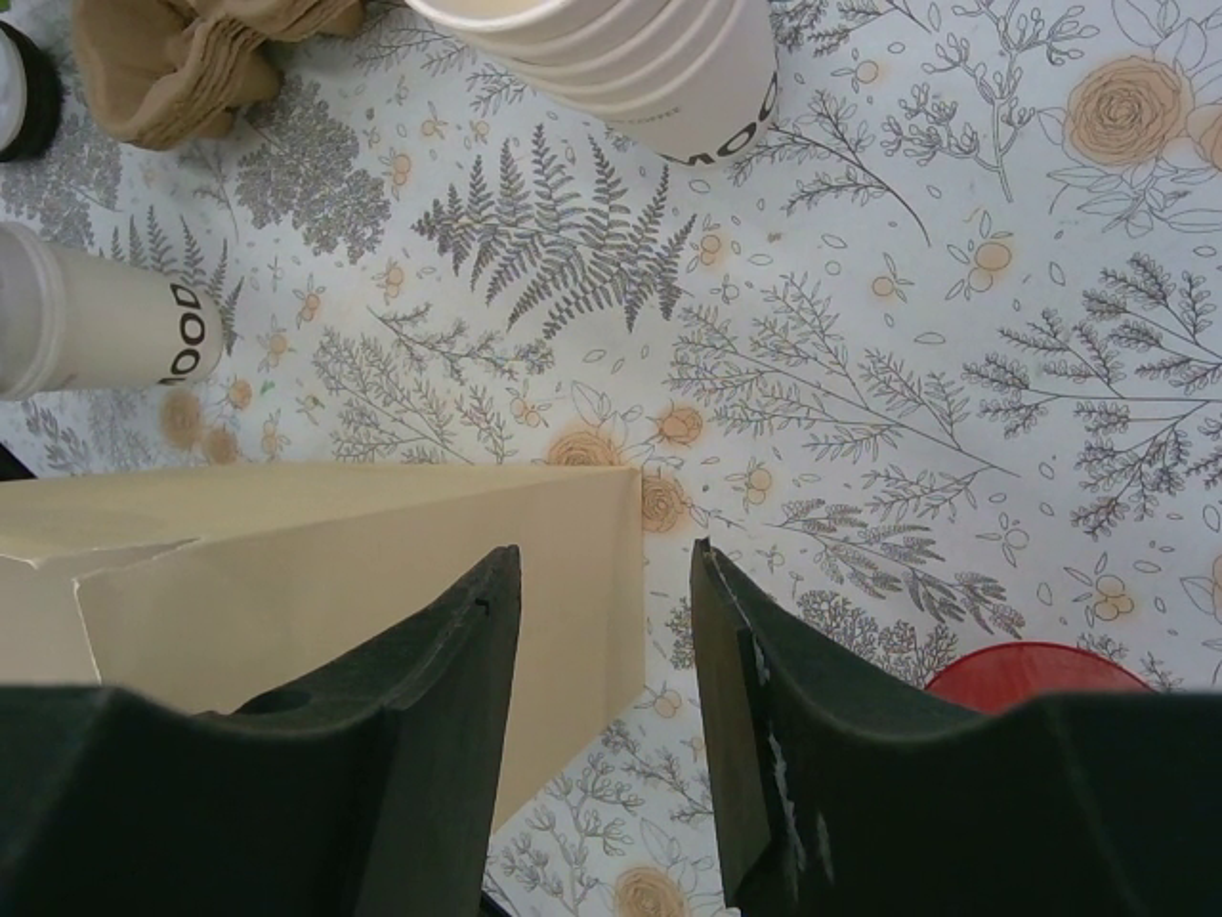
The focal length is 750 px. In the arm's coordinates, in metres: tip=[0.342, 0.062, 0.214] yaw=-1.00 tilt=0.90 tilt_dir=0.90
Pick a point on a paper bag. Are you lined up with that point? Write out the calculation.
Paper bag: at (197, 587)
Spot straight below the gripper: (784, 495)
Offset right in the image ≈ -0.060 m
Offset up in the image ≈ -0.002 m
Image right, in the arm's axes = (cos(yaw), sin(yaw)) = (cos(-1.00), sin(-1.00)) = (0.540, -0.841)
Image up, in the arm's axes = (-sin(yaw), cos(yaw)) = (0.841, 0.540)
Move = offset right * image right + offset up * image up = -0.060 * (0.540, -0.841) + (-0.002) * (0.841, 0.540) = (-0.034, 0.049) m
Target = tip + move = (0.342, 0.062) + (-0.034, 0.049) = (0.308, 0.111) m
Length of the move = sqrt((-0.034)^2 + 0.049^2) = 0.060 m
Lined up (within 0.02 m)? 0.060 >= 0.02, so no
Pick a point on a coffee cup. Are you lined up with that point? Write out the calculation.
Coffee cup: at (86, 323)
Spot straight below the gripper: (784, 495)
Offset right in the image ≈ -0.333 m
Offset up in the image ≈ 0.084 m
Image right, in the arm's axes = (cos(yaw), sin(yaw)) = (cos(-1.00), sin(-1.00)) = (0.540, -0.841)
Image up, in the arm's axes = (-sin(yaw), cos(yaw)) = (0.841, 0.540)
Move = offset right * image right + offset up * image up = -0.333 * (0.540, -0.841) + 0.084 * (0.841, 0.540) = (-0.109, 0.325) m
Target = tip + move = (0.342, 0.062) + (-0.109, 0.325) = (0.233, 0.387) m
Length of the move = sqrt((-0.109)^2 + 0.325^2) = 0.343 m
Lined up (within 0.02 m)? 0.343 >= 0.02, so no
